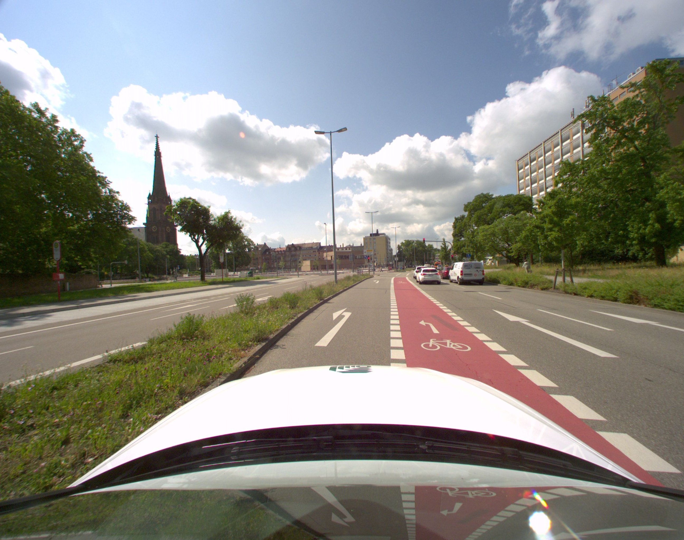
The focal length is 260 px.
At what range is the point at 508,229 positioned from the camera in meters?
39.6

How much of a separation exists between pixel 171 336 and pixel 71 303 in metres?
15.5

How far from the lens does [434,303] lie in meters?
10.6

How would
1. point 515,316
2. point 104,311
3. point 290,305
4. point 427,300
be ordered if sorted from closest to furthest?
1. point 515,316
2. point 290,305
3. point 427,300
4. point 104,311

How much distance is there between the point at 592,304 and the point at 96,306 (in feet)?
78.2

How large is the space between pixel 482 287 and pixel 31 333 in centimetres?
2182

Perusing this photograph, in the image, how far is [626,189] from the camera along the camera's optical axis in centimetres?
2122

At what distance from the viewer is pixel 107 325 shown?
8674 mm

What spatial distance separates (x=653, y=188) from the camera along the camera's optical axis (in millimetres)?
19379

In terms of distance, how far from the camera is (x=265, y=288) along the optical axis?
23.4 meters

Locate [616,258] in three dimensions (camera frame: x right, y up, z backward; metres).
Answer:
(31.29, 1.21, -29.73)

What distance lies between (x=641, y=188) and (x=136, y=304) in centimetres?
3692

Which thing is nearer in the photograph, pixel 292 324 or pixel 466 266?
pixel 292 324

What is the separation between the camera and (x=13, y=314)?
37.4 ft

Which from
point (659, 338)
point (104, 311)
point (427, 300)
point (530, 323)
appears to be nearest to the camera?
point (659, 338)

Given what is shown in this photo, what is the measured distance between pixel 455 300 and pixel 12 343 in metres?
14.6

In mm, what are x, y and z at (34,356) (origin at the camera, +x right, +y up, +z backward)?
(-6446, -1789, -5282)

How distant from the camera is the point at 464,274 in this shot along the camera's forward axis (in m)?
20.3

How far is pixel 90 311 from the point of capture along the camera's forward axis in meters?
13.0

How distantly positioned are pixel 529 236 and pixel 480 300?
17877 millimetres

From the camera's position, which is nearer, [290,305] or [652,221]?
[290,305]

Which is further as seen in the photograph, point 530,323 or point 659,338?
point 530,323

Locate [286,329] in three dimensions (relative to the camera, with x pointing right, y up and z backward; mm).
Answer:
(-1491, -1501, -6337)
